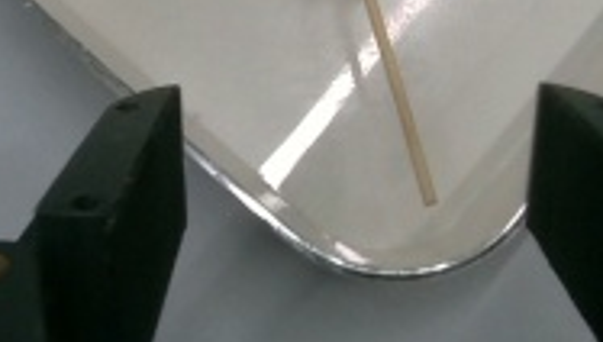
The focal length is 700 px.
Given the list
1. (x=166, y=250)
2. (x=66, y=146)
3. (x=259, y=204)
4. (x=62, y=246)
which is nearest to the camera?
(x=62, y=246)

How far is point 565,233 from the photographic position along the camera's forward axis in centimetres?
9.4

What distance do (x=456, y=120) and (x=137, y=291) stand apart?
94 mm

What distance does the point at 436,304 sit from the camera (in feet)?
0.465

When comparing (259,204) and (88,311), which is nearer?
(88,311)

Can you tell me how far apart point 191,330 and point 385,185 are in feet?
0.158

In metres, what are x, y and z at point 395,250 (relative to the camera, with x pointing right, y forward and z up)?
(0.018, 0.141, -0.015)

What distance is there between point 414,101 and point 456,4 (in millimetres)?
27

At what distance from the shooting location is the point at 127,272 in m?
0.073

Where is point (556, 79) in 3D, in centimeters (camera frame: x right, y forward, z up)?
(5.6, 15.5, 2.1)

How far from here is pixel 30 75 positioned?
15.3 centimetres

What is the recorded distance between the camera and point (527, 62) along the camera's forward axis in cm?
15.7

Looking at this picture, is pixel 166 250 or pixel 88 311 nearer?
pixel 88 311

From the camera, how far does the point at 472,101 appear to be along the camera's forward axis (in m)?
0.153

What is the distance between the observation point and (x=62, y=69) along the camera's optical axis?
15.3 centimetres

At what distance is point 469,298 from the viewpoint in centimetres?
14.2
